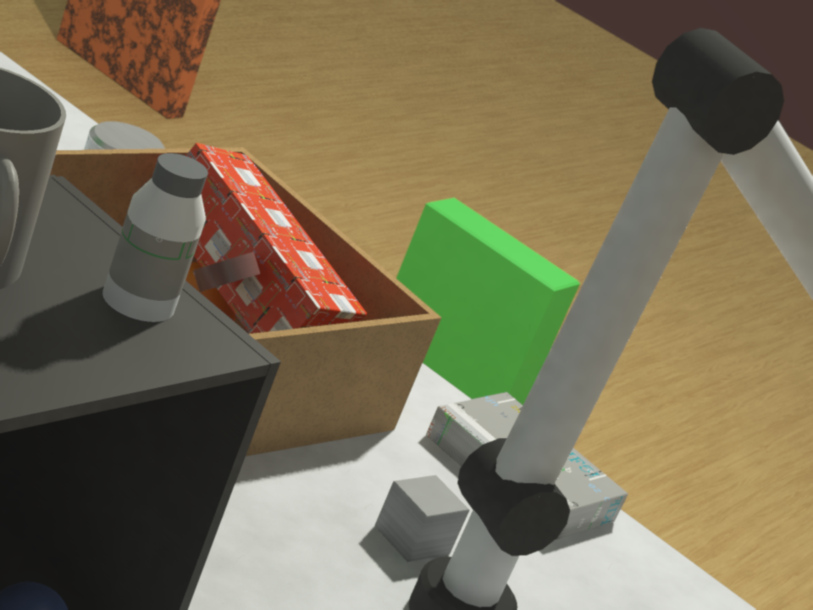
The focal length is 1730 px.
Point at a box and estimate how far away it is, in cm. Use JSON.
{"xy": [276, 247], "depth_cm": 146.8}
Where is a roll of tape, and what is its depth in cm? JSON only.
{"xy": [226, 272], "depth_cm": 142.7}
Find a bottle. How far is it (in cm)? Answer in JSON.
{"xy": [157, 241], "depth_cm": 100.4}
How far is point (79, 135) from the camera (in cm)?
184.8
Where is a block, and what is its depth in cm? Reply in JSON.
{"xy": [422, 518], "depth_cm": 135.7}
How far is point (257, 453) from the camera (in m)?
1.431
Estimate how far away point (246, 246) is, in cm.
148.0
